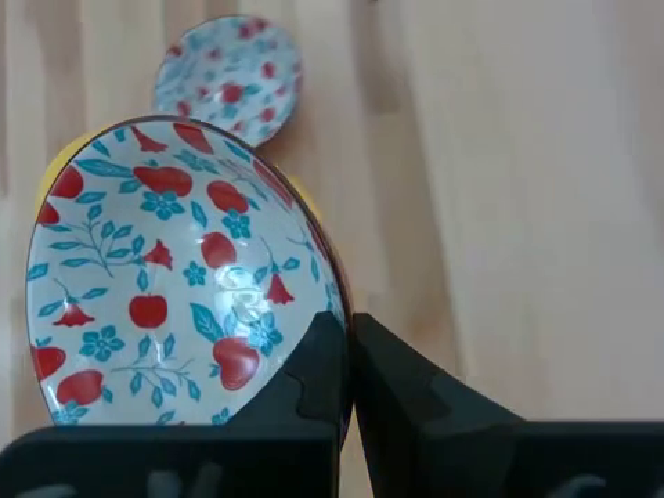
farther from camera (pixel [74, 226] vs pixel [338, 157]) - pixel [338, 157]
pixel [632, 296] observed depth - 0.340 m
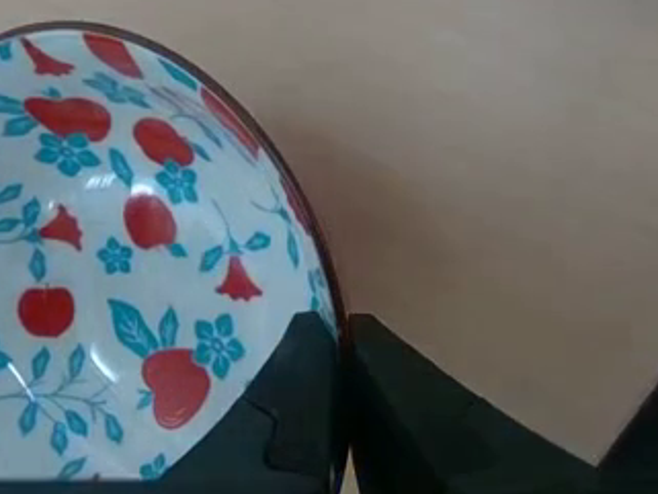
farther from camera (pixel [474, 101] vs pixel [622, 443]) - pixel [474, 101]
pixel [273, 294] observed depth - 0.135 m
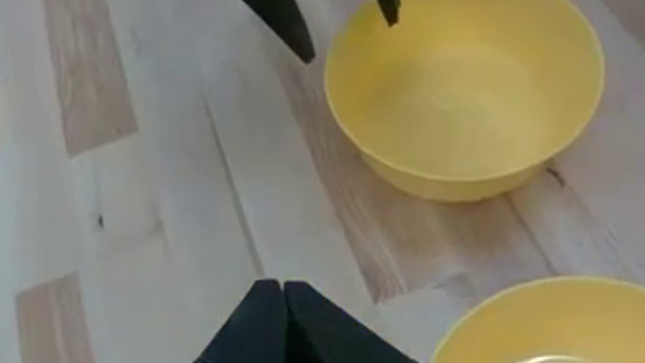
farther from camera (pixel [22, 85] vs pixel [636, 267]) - pixel [22, 85]
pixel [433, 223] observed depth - 0.313 m
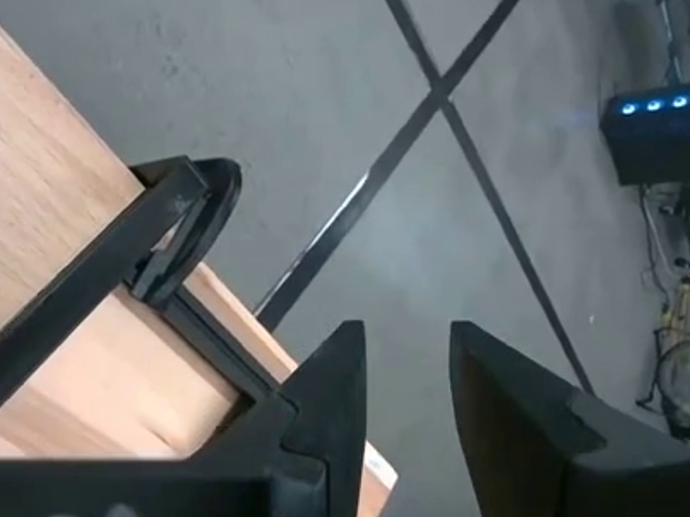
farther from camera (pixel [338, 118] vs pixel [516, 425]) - pixel [338, 118]
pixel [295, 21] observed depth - 1.456 m
